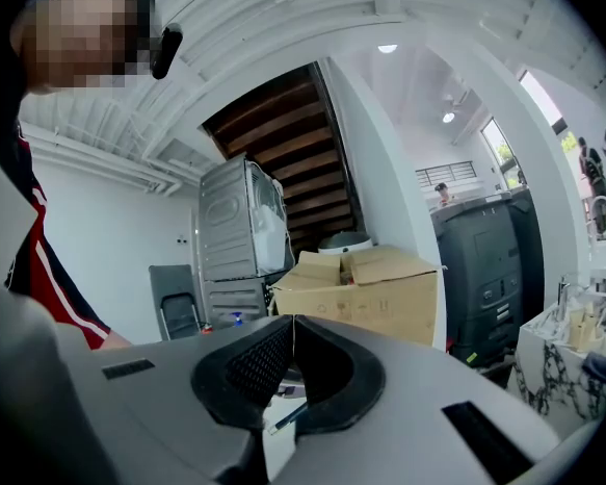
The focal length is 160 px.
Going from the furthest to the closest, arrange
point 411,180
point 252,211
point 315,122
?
point 315,122 > point 252,211 > point 411,180

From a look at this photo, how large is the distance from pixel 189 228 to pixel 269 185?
1.936 metres

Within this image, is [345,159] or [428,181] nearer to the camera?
[345,159]

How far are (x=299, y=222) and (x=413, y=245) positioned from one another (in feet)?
6.330

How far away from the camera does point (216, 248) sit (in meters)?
0.978

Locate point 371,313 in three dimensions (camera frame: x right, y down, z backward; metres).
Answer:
(0.196, 0.204, -0.411)

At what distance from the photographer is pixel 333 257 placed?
0.996 meters

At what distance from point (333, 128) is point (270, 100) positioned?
667 mm

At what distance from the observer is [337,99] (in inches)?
49.96

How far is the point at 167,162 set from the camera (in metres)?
1.397

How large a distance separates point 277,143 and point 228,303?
5.447 ft

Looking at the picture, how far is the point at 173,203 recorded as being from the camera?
2018 mm

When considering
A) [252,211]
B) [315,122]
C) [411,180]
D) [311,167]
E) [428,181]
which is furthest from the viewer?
[428,181]

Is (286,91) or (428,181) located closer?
(286,91)

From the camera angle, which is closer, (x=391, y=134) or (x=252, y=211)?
(x=391, y=134)

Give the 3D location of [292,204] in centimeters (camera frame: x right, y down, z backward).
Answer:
(-15.3, -56.0, -226.9)

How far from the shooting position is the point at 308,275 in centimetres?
77.0

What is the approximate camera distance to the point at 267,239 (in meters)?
0.982

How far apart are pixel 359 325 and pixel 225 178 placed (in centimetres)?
114.1

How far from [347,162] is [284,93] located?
109.6cm

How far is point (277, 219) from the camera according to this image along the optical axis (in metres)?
1.137

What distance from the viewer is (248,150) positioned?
158.1 centimetres

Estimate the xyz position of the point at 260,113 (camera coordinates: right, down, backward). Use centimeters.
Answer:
(-42.1, -128.2, -126.6)
